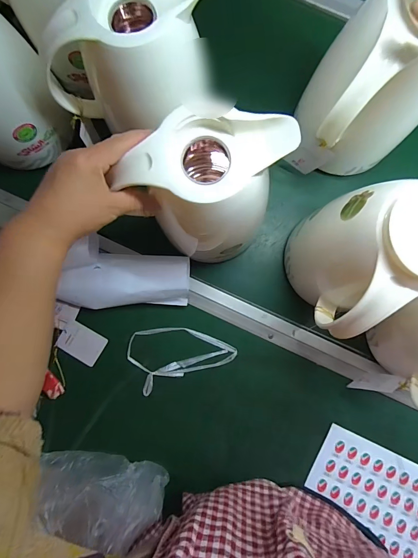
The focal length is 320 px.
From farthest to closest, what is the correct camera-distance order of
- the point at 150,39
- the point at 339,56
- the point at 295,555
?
the point at 339,56
the point at 150,39
the point at 295,555

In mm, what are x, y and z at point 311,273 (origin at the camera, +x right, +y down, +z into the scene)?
(144, -8, 451)

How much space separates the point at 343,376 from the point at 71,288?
444 millimetres

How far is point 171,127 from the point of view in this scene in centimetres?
30.1

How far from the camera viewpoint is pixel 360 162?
19.12 inches

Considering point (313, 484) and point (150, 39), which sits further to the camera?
point (313, 484)

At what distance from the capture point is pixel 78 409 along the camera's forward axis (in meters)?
0.507

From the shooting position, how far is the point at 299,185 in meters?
0.533

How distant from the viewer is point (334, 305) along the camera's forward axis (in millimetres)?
408

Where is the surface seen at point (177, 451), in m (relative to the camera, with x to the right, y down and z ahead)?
(-0.049, 0.264, 0.492)

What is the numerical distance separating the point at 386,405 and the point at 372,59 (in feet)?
1.542

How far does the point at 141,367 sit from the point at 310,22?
64.0cm

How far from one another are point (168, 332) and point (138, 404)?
122 mm

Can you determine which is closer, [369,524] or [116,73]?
[116,73]

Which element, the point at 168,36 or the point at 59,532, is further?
the point at 59,532

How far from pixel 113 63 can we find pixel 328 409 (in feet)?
1.797

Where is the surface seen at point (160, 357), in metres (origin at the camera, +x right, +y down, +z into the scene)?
(-0.078, 0.126, 0.515)

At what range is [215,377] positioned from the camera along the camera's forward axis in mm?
510

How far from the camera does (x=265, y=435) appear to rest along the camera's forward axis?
1.676 ft

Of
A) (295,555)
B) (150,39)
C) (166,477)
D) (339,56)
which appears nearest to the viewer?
(295,555)

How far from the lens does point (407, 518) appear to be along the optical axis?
19.60 inches

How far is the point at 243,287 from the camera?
0.538 meters

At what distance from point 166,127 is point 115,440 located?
0.449 m
